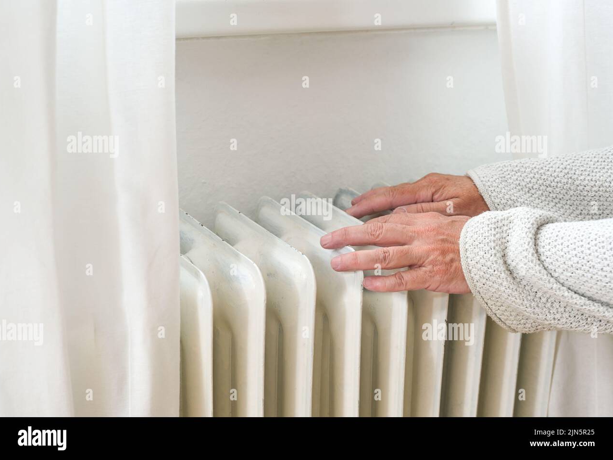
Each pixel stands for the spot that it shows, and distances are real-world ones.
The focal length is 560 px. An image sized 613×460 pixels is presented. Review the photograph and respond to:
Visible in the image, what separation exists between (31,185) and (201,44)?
41 cm

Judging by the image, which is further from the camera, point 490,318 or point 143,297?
point 490,318

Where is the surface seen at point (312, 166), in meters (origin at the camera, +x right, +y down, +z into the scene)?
(0.01, -0.11, 0.97)

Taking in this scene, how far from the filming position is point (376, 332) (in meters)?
0.77

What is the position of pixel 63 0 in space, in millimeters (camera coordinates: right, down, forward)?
(-250, -236, 581)

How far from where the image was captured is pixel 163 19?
572 mm

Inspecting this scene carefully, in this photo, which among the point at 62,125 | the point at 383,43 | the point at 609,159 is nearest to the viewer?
the point at 62,125

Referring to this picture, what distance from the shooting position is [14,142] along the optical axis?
0.53 meters

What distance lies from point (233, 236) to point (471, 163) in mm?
499

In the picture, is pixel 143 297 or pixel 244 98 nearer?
pixel 143 297

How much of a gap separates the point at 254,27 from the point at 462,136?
430 mm

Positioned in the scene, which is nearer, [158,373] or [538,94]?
[158,373]

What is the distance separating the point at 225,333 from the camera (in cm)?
72

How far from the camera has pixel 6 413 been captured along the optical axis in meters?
0.59

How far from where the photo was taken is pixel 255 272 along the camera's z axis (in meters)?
0.67

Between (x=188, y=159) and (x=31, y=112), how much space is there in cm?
37

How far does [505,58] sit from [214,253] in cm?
53

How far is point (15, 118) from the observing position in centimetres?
52

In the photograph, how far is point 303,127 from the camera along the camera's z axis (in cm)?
94

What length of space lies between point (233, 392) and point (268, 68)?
0.49 m

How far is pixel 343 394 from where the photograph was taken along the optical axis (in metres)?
0.73

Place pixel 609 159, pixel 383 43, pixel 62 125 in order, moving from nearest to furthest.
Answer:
1. pixel 62 125
2. pixel 609 159
3. pixel 383 43

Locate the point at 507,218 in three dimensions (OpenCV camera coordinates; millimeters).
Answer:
(240, -14, 671)
